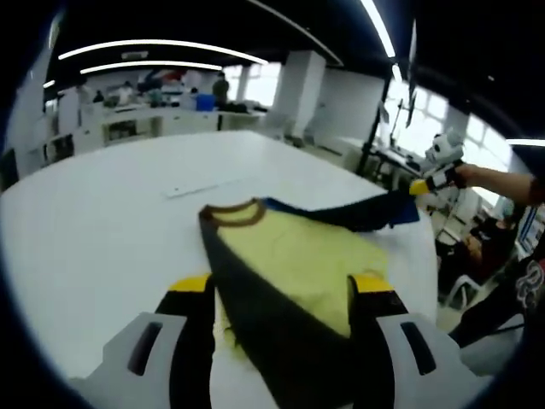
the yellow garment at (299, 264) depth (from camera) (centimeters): 26.4
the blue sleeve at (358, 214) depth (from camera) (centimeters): 34.6
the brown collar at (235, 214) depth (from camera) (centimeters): 34.2
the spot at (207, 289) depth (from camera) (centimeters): 8.8
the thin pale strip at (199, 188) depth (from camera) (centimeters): 40.7
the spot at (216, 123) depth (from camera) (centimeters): 222.8
